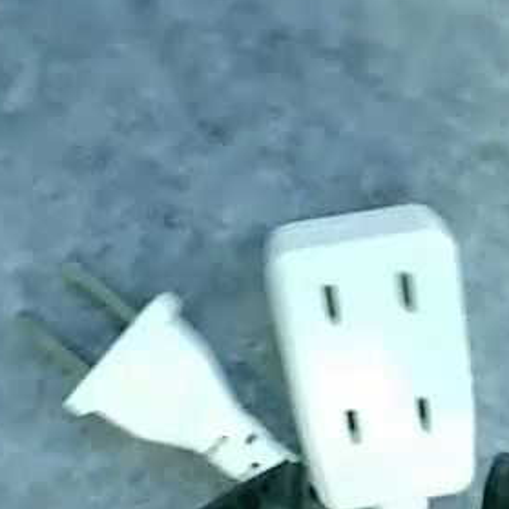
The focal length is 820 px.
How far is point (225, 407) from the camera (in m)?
0.140
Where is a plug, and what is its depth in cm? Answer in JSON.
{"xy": [363, 283], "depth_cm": 12.8}
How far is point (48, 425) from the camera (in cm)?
15.1
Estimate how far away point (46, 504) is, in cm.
15.6
